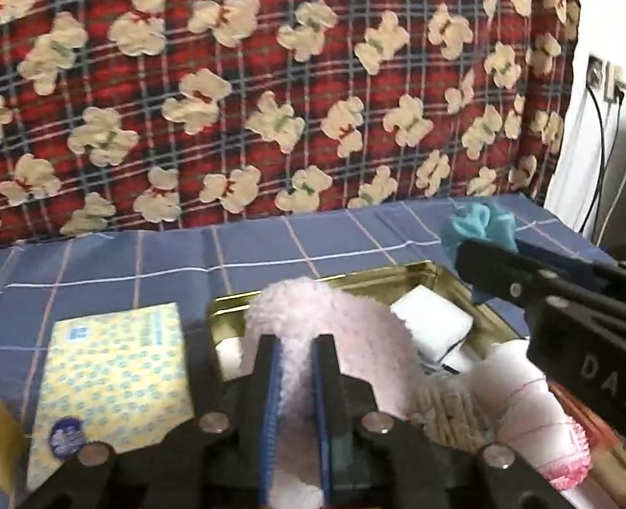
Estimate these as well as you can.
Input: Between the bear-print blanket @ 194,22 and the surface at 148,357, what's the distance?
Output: 32.4 cm.
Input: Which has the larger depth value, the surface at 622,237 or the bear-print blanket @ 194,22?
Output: The surface at 622,237.
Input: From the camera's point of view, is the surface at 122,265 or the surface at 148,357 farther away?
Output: The surface at 122,265.
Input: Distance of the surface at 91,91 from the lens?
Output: 32.6 cm.
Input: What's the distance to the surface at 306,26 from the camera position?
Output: 38.3 cm.
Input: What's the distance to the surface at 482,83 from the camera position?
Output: 50.1 cm.
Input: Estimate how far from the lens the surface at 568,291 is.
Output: 10.0 cm.
